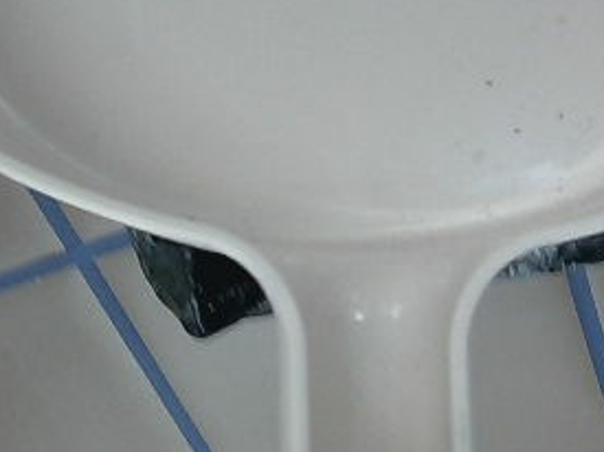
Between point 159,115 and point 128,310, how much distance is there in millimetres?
322

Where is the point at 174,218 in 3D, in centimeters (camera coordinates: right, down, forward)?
(-2.2, -0.1, 17.4)

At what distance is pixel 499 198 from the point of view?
8.62 inches

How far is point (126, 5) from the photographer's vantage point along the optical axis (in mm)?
232

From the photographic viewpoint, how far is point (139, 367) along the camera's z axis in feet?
1.805

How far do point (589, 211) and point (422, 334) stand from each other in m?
0.045

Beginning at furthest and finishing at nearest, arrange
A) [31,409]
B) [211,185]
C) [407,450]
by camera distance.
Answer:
[31,409]
[211,185]
[407,450]

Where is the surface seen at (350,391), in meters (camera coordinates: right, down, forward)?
(0.007, 0.025, 0.155)

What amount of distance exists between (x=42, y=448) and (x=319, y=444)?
1.502ft

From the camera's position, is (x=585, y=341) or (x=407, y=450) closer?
(x=407, y=450)

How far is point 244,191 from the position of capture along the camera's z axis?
0.725 ft

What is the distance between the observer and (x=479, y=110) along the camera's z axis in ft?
0.742

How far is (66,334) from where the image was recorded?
1.781 ft

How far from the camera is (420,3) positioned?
0.232m

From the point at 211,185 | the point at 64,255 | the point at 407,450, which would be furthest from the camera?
the point at 64,255

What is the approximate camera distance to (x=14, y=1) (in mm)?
226

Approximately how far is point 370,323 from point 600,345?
395mm

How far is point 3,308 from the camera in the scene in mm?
537

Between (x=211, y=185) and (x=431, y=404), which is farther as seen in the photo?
(x=211, y=185)

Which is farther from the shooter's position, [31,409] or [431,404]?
[31,409]

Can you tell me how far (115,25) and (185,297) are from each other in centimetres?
25.7

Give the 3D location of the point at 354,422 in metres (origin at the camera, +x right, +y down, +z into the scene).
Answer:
(0.008, 0.030, 0.153)
